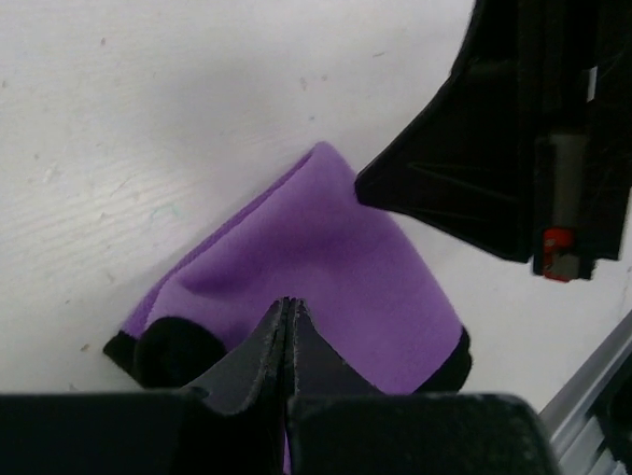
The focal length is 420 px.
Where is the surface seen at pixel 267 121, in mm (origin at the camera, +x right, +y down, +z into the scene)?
(-26, -61, 221)

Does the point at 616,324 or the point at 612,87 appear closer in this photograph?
the point at 612,87

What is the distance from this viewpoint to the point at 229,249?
18.2 cm

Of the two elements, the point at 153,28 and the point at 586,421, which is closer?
the point at 153,28

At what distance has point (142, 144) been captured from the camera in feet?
0.621

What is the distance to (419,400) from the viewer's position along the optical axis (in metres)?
0.034

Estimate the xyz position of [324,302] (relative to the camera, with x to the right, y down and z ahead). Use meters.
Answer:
(0.004, 0.031, 0.203)

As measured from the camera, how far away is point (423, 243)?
0.867 feet

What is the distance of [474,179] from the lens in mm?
145

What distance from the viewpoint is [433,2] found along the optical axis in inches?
11.60

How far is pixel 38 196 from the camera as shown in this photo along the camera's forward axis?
6.60 inches

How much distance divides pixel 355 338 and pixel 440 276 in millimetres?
89

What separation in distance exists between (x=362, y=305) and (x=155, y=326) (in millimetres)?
102

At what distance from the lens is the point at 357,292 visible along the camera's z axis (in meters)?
0.210

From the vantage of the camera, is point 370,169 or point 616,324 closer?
point 370,169

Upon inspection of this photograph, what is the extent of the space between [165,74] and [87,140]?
0.048 m

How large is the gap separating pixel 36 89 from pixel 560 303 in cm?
36.2

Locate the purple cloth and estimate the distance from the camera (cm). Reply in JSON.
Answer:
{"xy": [329, 253], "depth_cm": 20.6}
